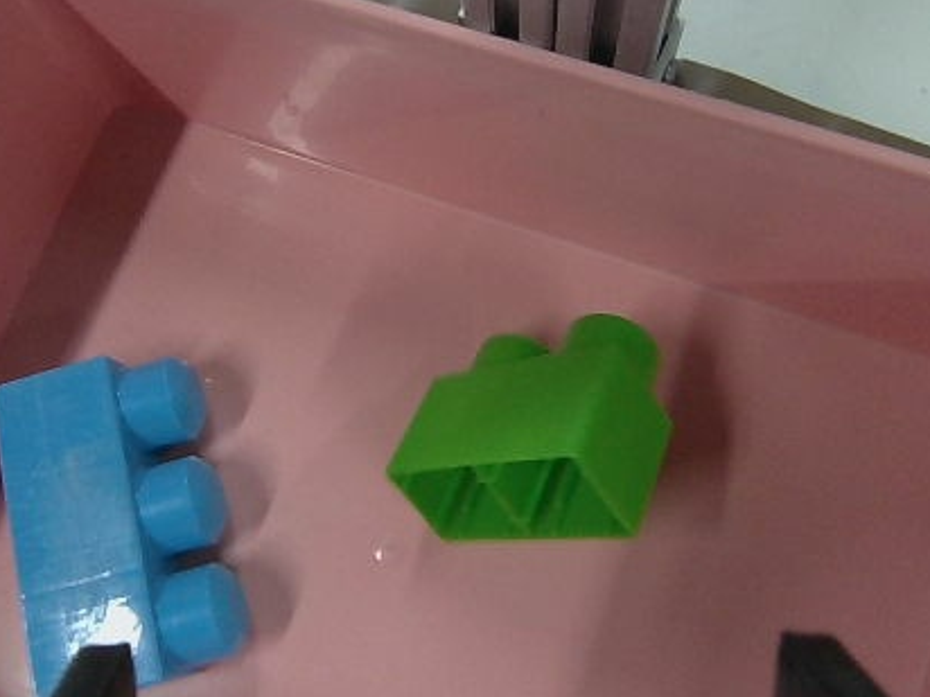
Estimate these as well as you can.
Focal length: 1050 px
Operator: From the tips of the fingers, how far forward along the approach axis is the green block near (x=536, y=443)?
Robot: ~10.8cm
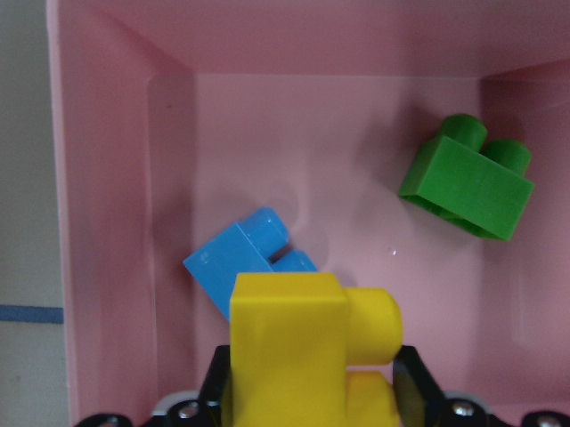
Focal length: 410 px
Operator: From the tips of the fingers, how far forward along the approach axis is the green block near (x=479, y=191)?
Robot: ~9.2cm
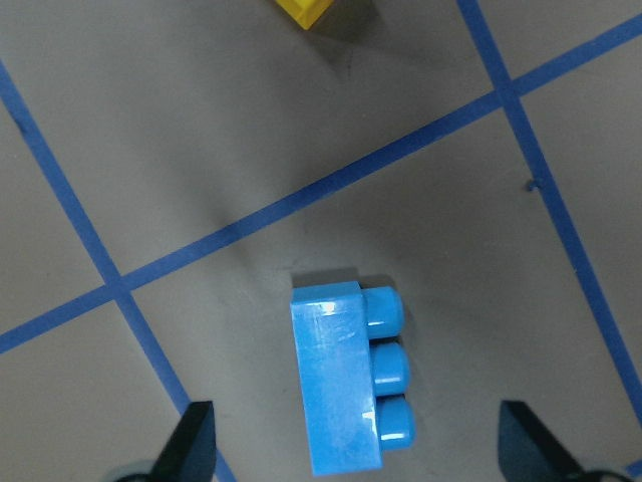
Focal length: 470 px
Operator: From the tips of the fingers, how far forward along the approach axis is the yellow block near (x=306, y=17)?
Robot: ~8.2cm
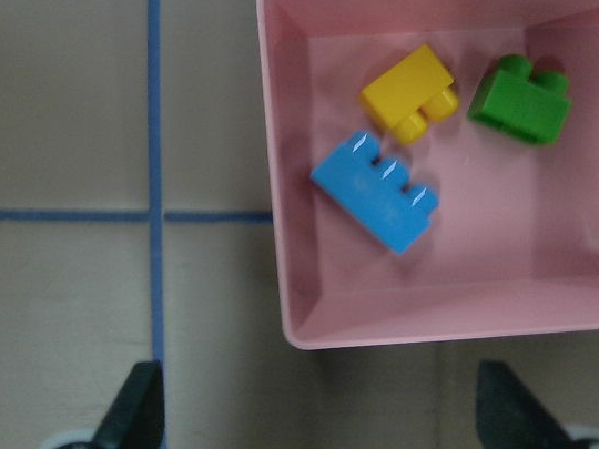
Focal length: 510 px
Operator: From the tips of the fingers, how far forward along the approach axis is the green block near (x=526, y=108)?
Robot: ~25.0cm
